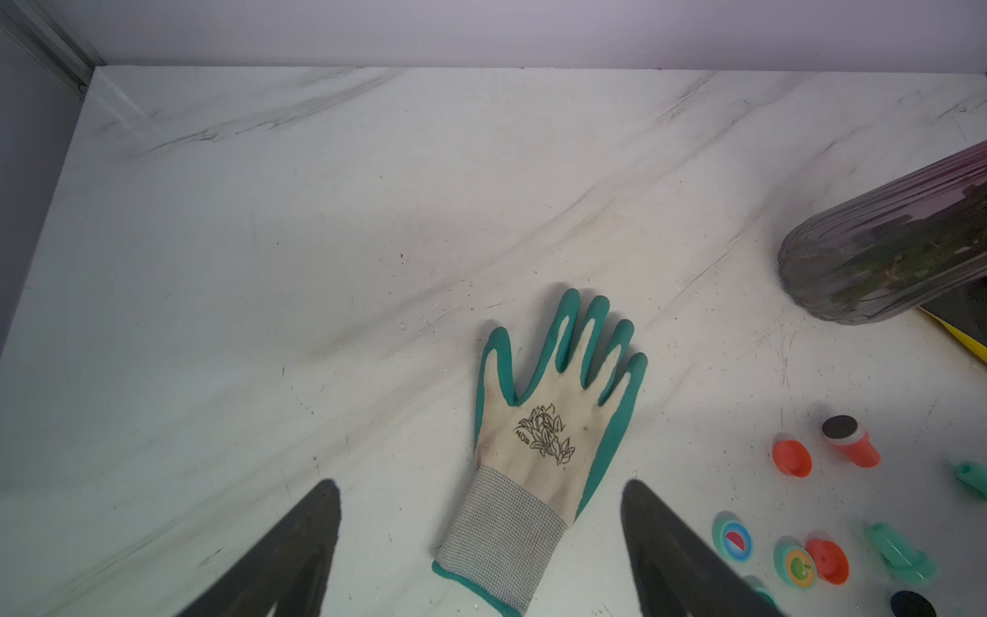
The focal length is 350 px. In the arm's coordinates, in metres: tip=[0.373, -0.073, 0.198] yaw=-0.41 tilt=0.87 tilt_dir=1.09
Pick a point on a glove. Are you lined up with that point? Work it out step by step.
Glove: at (550, 435)
Going straight down, the gripper lands at: (466, 476)
Gap right in the image ≈ 0.063 m
Gap up in the image ≈ 0.026 m
Image right, in the arm's axes = (cos(yaw), sin(yaw)) = (cos(-0.41), sin(-0.41)) = (0.917, -0.399)
Image up, in the arm's axes = (-sin(yaw), cos(yaw)) = (0.399, 0.917)
Move = gap right × image right + gap up × image up = 0.063 × (0.917, -0.399) + 0.026 × (0.399, 0.917) = (0.068, -0.001) m
Target = tip + move = (0.373, -0.073) + (0.068, -0.001) = (0.441, -0.074) m
Length of the move = √(0.068² + (-0.001)²) = 0.068 m
Lined up (within 0.02 m)? 0.068 ≥ 0.02, so no
